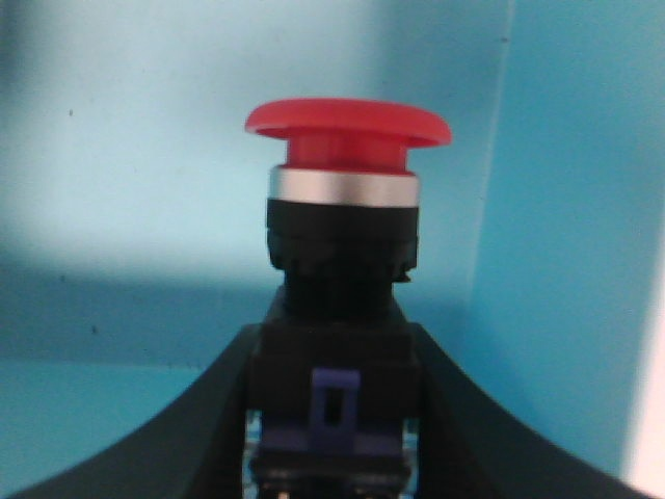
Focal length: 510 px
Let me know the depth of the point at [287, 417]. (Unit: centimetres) 9.0 cm
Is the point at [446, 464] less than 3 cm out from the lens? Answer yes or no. No
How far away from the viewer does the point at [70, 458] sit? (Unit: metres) 0.195 m
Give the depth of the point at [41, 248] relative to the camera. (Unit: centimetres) 21.8 cm
